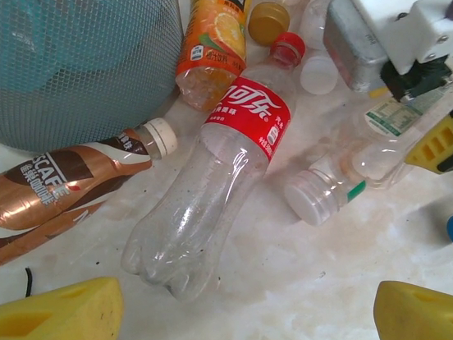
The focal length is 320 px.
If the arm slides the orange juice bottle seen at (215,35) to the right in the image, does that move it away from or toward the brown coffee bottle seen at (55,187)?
Away from.

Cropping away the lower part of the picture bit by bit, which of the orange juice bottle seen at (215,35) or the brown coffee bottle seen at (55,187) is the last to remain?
The orange juice bottle.

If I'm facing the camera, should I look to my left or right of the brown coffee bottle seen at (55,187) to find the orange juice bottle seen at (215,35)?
Left.

